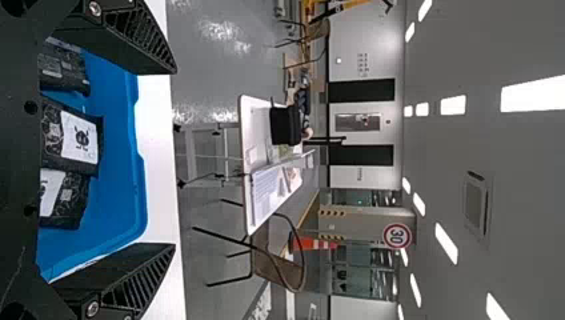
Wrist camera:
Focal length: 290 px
Q: Out of the spot at [481, 284] and the spot at [339, 215], which one is the farther away?
A: Comparing how far the spot at [481, 284] and the spot at [339, 215] are from the camera, the farther is the spot at [339, 215].
Q: Camera distance of the spot at [276, 48]?
A: The camera sees the spot at [276, 48] at a depth of 429 cm.
Q: Estimate the true distance between the spot at [481, 284] and the spot at [204, 263].
A: Taking depth into account, the spot at [481, 284] and the spot at [204, 263] are 359 cm apart.
Q: camera to the spot at [529, 132] distance pls
A: Looking through the camera, the spot at [529, 132] is about 273 cm away.
Q: Quick one: depth of the spot at [227, 170]?
A: The range from the camera to the spot at [227, 170] is 243 cm.
Q: What depth does the camera see the spot at [456, 95] at?
A: The scene depth at the spot at [456, 95] is 462 cm.
Q: If I'm looking through this camera, how far away is the spot at [204, 263]?
A: Along the camera's viewing axis, the spot at [204, 263] is 225 cm out.
Q: Distance between the spot at [227, 170] and the spot at [339, 215] please
A: As the crow flies, the spot at [227, 170] to the spot at [339, 215] is 617 cm.
